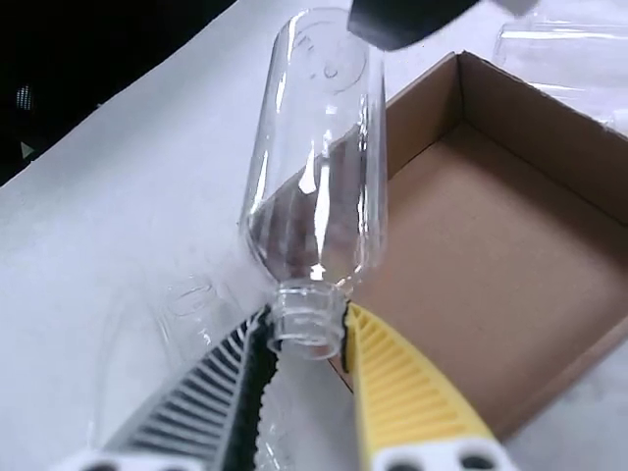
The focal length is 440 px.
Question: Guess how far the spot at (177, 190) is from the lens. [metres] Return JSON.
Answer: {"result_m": 0.351}

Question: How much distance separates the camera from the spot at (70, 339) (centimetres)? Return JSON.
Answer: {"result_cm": 30.9}

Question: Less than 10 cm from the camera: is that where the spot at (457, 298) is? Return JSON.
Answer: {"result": false}

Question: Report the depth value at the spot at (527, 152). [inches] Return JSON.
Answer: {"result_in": 10.3}

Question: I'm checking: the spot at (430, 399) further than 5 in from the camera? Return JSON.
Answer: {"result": false}

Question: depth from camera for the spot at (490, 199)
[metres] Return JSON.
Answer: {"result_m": 0.264}

